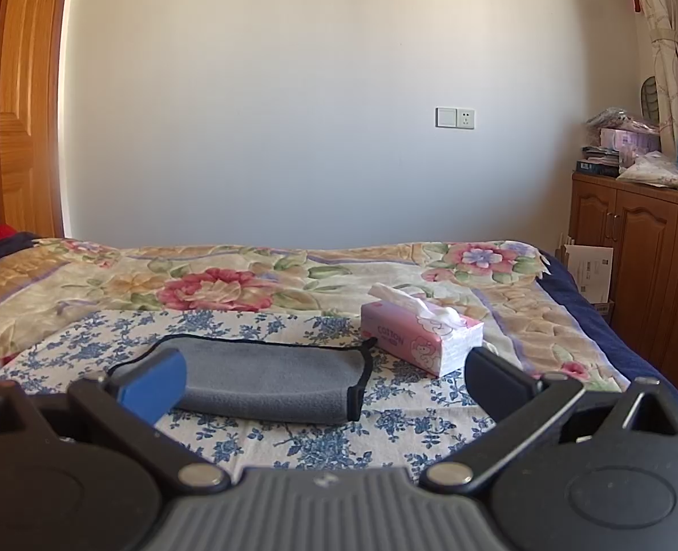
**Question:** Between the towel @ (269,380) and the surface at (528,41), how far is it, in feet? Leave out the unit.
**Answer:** 6.1

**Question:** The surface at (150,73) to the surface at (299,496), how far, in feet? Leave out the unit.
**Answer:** 6.9

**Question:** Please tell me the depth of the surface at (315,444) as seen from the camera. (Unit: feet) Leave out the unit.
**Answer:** 1.3

